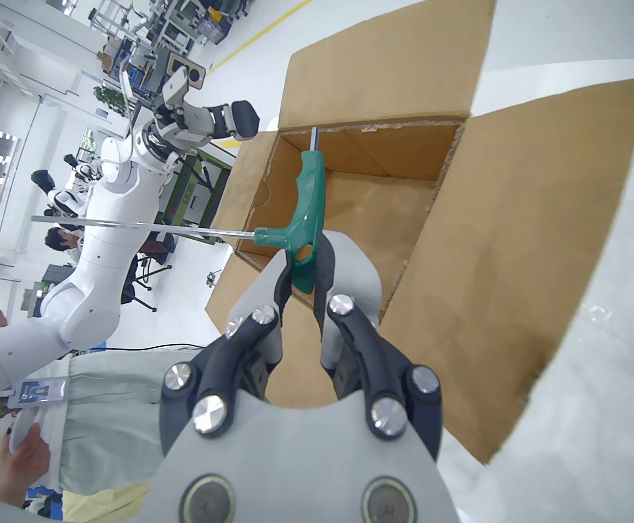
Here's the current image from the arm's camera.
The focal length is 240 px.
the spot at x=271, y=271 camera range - 4.4 in
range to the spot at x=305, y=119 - 13.9 in
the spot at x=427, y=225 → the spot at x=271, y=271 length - 6.4 in
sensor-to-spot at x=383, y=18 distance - 9.8 in
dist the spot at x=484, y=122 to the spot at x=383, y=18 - 7.0 in
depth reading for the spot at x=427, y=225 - 8.3 in
